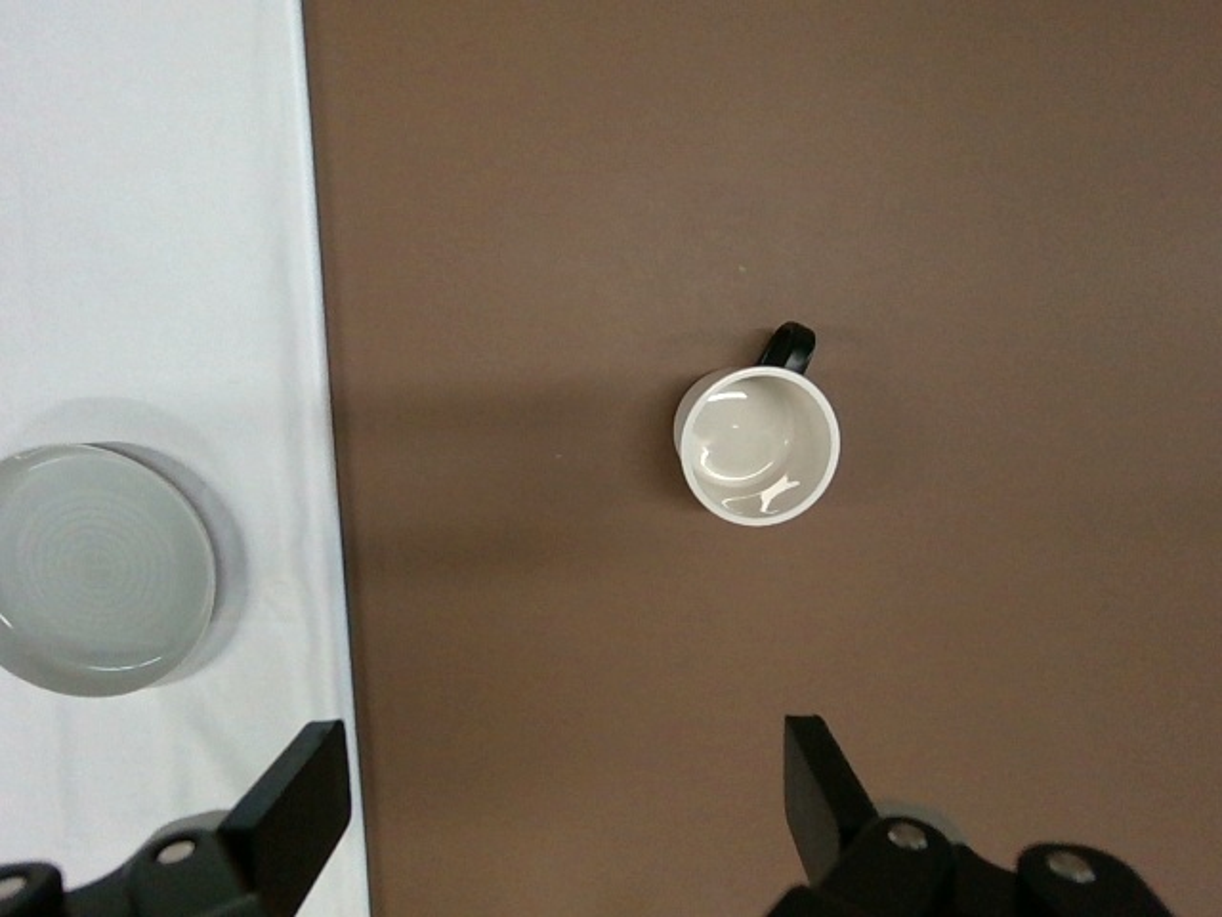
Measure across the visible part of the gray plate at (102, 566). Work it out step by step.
Physical size ~ 18.1 cm
Opposite edges: (111, 449), (111, 696)
Apparent size = 696 - 449 = 247 px
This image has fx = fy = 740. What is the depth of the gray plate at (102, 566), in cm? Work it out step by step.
Depth = focal length * physical size / apparent size = 740 * 18.1 / 247 = 54.2 cm
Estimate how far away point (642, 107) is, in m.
0.482
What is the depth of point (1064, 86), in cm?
48.3
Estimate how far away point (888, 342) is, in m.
0.512
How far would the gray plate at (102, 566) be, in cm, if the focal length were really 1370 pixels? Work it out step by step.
Depth = focal length * physical size / apparent size = 1370 * 18.1 / 247 = 100.4 cm
